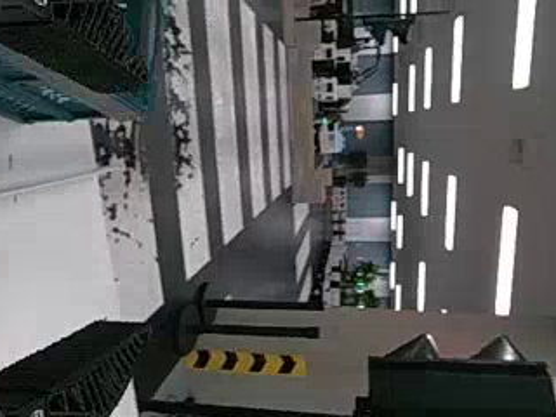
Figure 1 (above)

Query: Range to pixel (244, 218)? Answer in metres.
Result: 3.82 meters
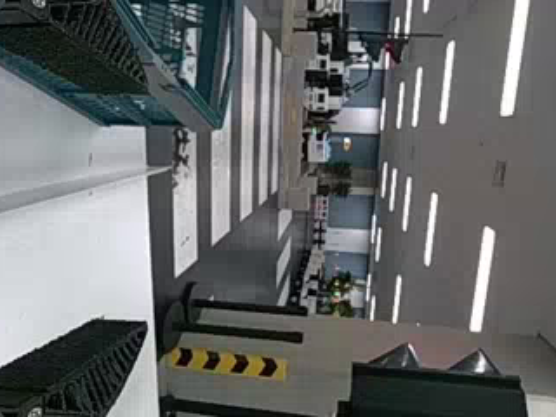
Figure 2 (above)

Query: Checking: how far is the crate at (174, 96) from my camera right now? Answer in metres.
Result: 0.37 meters
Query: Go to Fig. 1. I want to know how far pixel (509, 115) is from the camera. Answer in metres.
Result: 3.74 meters
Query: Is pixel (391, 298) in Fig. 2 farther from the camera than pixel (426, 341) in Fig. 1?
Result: yep
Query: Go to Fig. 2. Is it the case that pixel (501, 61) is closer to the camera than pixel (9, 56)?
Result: nope
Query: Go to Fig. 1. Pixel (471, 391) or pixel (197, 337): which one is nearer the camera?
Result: pixel (471, 391)
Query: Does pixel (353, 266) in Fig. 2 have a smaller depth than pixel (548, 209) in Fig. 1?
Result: nope
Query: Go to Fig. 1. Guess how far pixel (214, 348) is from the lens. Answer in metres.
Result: 2.57 meters
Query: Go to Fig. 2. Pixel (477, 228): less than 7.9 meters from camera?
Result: yep
